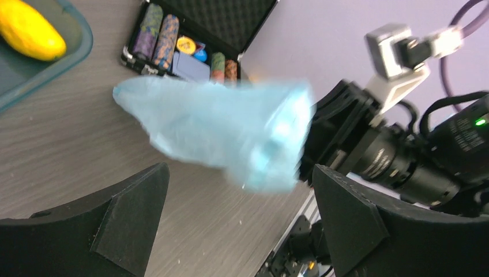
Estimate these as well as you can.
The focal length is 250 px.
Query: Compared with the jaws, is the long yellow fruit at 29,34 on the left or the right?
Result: left
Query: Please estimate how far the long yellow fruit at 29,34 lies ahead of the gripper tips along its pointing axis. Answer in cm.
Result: 27.0
